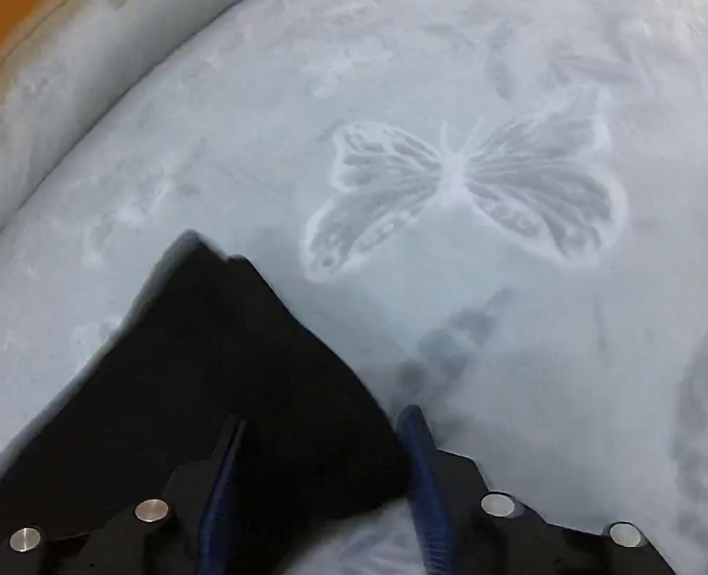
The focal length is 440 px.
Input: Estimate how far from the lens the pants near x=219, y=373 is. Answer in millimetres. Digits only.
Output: 149
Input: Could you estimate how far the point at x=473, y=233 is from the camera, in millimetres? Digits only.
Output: 143
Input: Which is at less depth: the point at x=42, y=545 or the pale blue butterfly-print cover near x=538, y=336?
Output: point at x=42, y=545
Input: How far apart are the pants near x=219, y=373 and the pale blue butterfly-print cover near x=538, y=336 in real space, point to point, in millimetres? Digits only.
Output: 106
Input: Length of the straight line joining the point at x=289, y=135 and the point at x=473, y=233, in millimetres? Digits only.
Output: 153
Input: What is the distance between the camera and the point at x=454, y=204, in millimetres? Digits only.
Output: 154
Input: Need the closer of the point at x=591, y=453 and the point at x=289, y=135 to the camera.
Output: point at x=591, y=453
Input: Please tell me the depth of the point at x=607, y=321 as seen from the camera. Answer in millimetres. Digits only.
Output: 104
